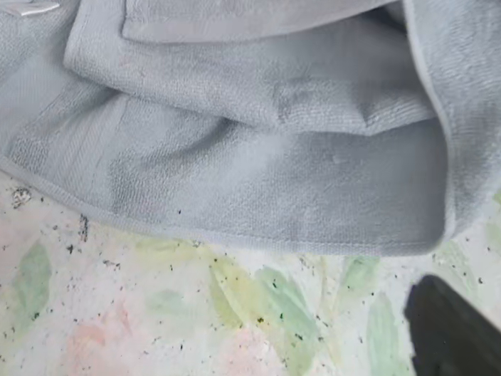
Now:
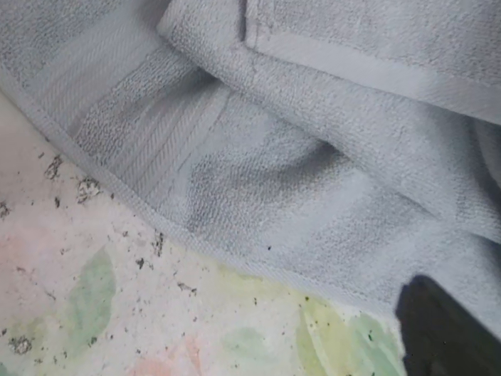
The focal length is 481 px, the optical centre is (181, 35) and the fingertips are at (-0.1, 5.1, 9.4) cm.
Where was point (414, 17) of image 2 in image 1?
out of view
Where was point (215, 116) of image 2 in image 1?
[118, 118]
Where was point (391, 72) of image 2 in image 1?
[253, 22]
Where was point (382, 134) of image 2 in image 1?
[260, 95]
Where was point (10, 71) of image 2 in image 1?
out of view
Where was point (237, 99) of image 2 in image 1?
[135, 101]
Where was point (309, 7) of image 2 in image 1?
[178, 0]
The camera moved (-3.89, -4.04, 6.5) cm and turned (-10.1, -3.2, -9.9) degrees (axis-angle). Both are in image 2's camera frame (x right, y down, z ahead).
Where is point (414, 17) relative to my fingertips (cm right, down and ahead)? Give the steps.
Match in image 1: out of view, so can't triangulate
Depth by eye ~ 22.0 cm
Right of the camera = (x - centre x) * depth / focal length = (414 - 181) * 22.0 / 481 = 10.7 cm
Down from the camera = (y - centre y) * depth / focal length = (17 - 35) * 22.0 / 481 = -0.8 cm
From the fingertips = (right, down, depth) - fingertips = (10.7, -0.8, 22.0) - (-0.1, 5.1, 9.4) = (10.8, -5.9, 12.6) cm
If I closed now, would that point be between the fingertips? no
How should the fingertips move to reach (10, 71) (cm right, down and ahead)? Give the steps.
Match in image 1: out of view, so can't triangulate
Depth by eye ~ 19.3 cm
Right of the camera = (x - centre x) * depth / focal length = (10 - 181) * 19.3 / 481 = -6.9 cm
Down from the camera = (y - centre y) * depth / focal length = (71 - 35) * 19.3 / 481 = 1.4 cm
From the fingertips = (right, down, depth) - fingertips = (-6.9, 1.4, 19.3) - (-0.1, 5.1, 9.4) = (-6.8, -3.7, 9.9) cm
If I closed now, would that point be between the fingertips? no
